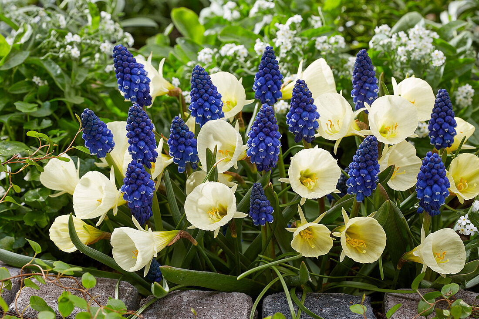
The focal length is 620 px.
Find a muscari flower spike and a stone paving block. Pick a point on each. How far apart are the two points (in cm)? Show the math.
Muscari flower spike: pixel (264, 139), depth ≈ 45.6 cm
Stone paving block: pixel (56, 291), depth ≈ 51.1 cm
Gap across the image ≈ 21.0 cm
Depth gap = 51.1 - 45.6 = 5.5 cm
Total distance = sqrt(gap across the image^2 + depth gap^2) = sqrt(21.0^2 + 5.5^2) = 21.7 cm
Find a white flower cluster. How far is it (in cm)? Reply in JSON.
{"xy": [234, 51], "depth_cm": 68.0}
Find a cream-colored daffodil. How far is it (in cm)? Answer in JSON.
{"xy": [138, 246], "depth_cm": 44.6}
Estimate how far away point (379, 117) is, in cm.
47.7
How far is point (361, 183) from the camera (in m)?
0.449
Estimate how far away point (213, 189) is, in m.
0.456
